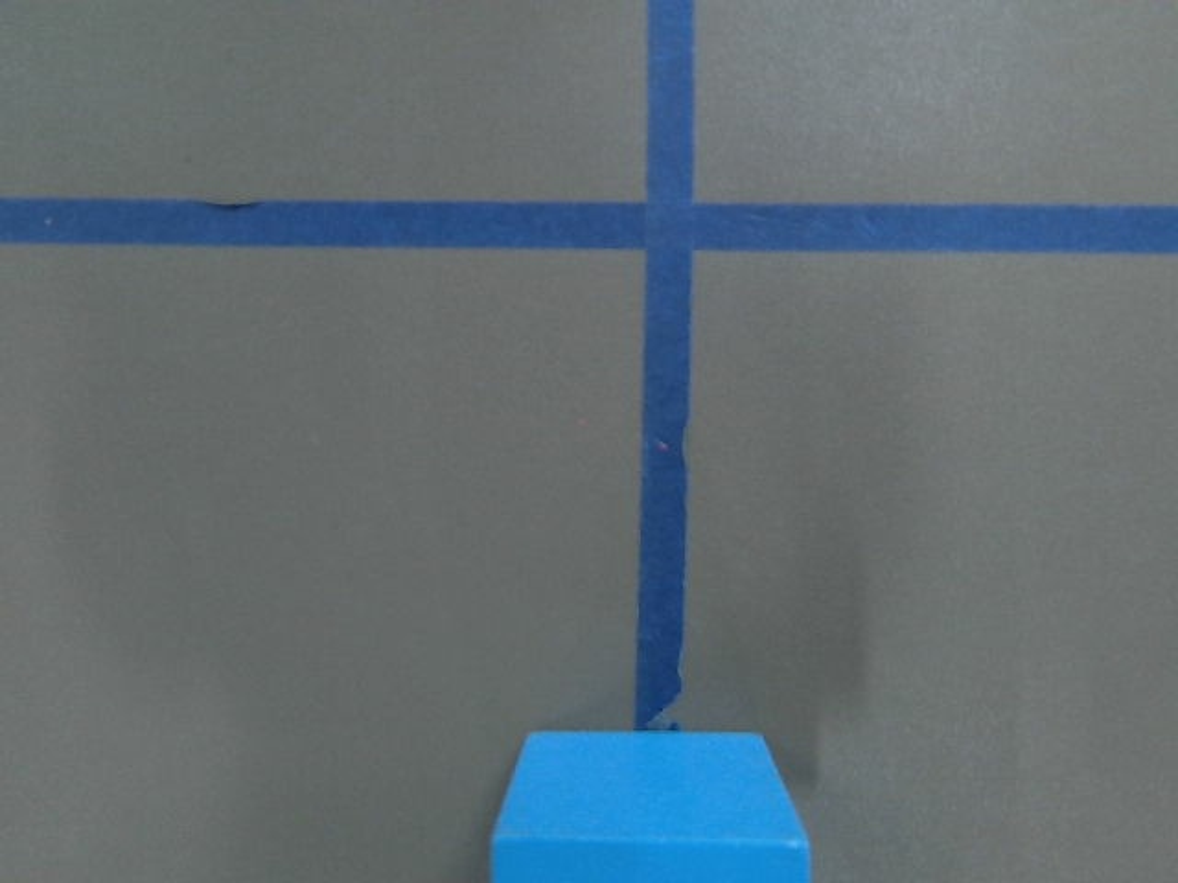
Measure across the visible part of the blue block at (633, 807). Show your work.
Actual span ≈ 4.8 cm
Opposite edges: (503, 807), (792, 807)
Span in the image = 792 − 503 = 289 px
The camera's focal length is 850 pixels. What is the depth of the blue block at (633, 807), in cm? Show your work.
Distance = focal length × actual span ÷ span in the image = 850 × 4.8 ÷ 289 = 14.1 cm
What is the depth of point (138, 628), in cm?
18.8
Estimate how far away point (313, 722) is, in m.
0.186
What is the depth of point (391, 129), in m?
0.185
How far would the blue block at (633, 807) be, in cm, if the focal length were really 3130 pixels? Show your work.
Distance = focal length × actual span ÷ span in the image = 3130 × 4.8 ÷ 289 = 52.0 cm
